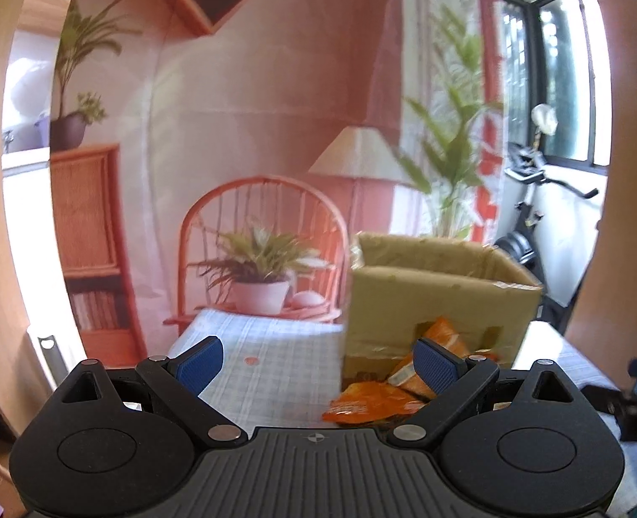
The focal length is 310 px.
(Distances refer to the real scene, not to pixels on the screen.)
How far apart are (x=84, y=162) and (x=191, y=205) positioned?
281 mm

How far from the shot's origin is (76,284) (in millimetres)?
598

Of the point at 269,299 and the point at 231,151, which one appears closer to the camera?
the point at 231,151

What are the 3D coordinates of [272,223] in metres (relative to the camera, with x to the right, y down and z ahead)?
(-0.103, -0.079, 0.697)

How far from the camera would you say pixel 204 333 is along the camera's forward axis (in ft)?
1.987

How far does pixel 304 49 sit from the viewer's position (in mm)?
578

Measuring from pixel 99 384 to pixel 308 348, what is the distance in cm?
53.8

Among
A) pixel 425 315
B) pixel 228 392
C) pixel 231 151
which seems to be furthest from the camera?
pixel 231 151

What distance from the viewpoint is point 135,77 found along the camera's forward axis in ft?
1.650

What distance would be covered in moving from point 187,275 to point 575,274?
1.654 m

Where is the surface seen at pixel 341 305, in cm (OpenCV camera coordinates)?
(6.1, 12.1, 81.8)

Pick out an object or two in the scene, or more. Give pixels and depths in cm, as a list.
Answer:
- open cardboard box [436, 301]: 39.6 cm
- checked tablecloth [276, 368]: 52.1 cm

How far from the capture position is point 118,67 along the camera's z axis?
0.480 m

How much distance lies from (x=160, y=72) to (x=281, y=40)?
0.270m

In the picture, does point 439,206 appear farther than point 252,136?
Yes

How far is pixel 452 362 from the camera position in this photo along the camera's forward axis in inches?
4.00

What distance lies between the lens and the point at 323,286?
2.583 ft

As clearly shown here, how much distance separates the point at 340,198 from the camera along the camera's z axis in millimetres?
718
